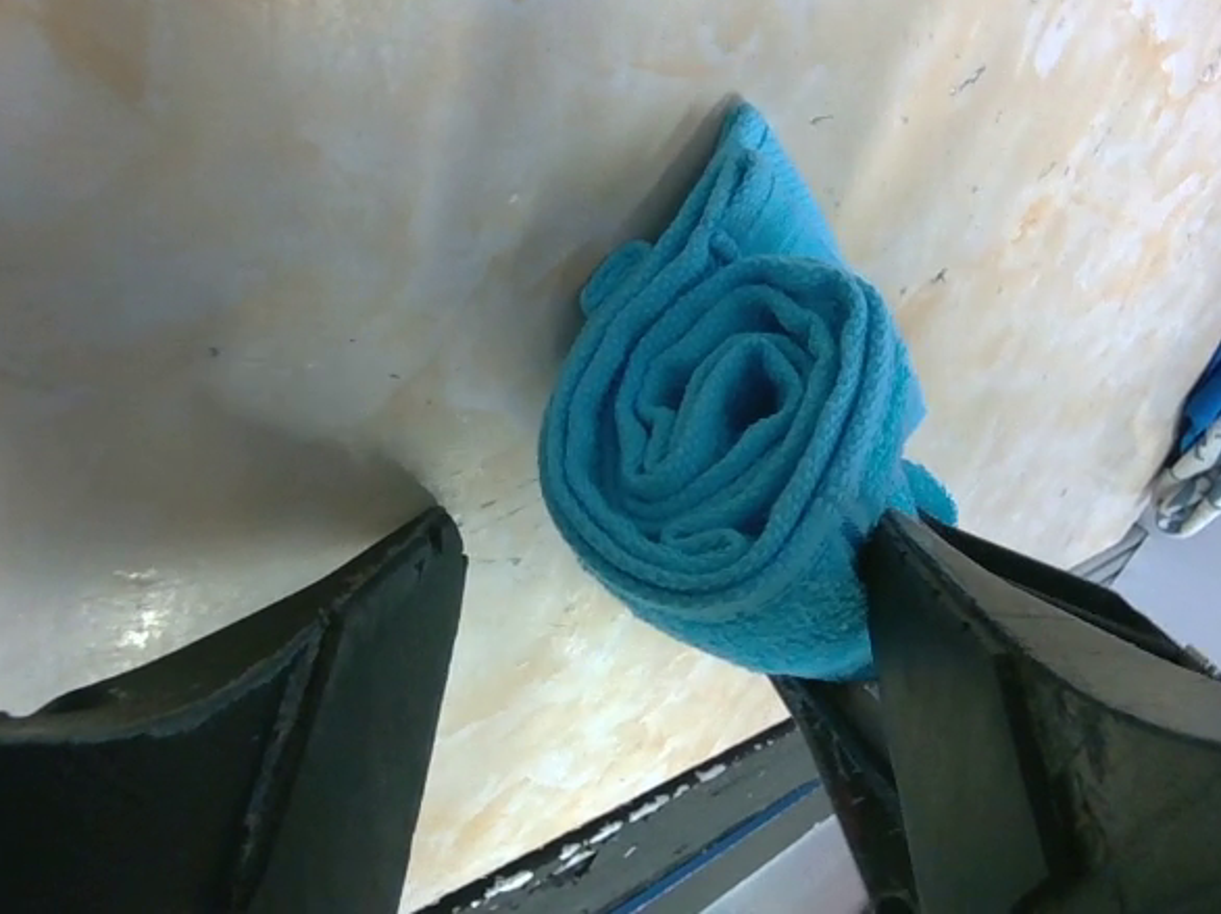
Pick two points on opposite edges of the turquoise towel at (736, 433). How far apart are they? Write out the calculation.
Physical size ~ 5.7 cm
Edge pixels: (570, 542), (895, 330)
Apparent size = sqrt((895 - 570)**2 + (542 - 330)**2) = 388 px
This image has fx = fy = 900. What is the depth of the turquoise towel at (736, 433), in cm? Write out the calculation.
Depth = focal length * physical size / apparent size = 900 * 5.7 / 388 = 13.2 cm
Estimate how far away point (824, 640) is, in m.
0.14
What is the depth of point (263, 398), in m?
0.11
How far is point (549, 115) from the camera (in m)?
0.12
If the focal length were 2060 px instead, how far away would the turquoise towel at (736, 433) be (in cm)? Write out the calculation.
Depth = focal length * physical size / apparent size = 2060 * 5.7 / 388 = 30.3 cm
